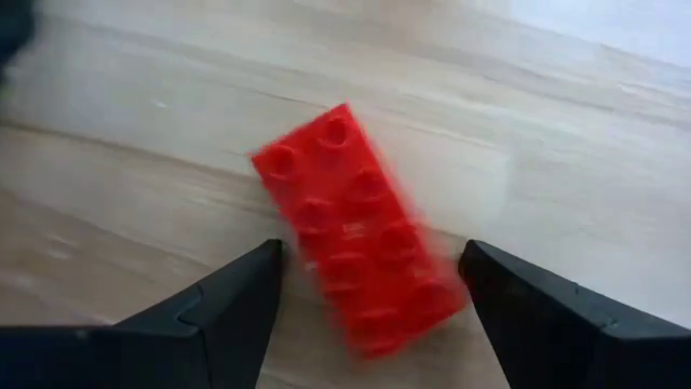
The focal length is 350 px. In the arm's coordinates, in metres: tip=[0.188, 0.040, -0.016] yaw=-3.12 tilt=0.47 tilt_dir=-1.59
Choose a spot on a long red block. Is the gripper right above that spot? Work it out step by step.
Long red block: at (362, 257)
Spot straight below the gripper: (380, 258)
Gap right in the picture ≈ -0.006 m
Gap up in the picture ≈ 0.001 m
Picture right, in the arm's axes = (cos(yaw), sin(yaw)) = (cos(-3.12), sin(-3.12)) = (-1.000, -0.022)
Picture up, in the arm's axes = (-sin(yaw), cos(yaw)) = (0.022, -1.000)
Move = gap right × picture right + gap up × picture up = -0.006 × (-1.000, -0.022) + 0.001 × (0.022, -1.000) = (0.006, -0.001) m
New position = tip + move = (0.188, 0.040) + (0.006, -0.001) = (0.194, 0.039) m
Length of the move = √(0.006² + (-0.001)²) = 0.006 m
Lined up (within 0.02 m)? 0.006 < 0.02, so yes
